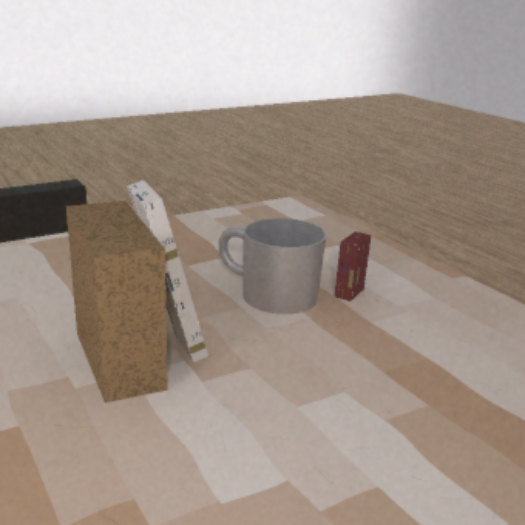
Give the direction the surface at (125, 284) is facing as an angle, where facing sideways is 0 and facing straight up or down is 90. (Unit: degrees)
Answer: 0°
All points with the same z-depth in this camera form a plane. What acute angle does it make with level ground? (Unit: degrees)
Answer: 67°
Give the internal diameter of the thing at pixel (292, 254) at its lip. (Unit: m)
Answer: 0.076 meters
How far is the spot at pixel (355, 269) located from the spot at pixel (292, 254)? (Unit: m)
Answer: 0.080 meters
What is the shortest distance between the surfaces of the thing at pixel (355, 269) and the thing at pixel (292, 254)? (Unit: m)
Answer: 0.016 meters
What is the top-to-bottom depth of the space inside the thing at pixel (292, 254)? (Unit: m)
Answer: 0.067 meters
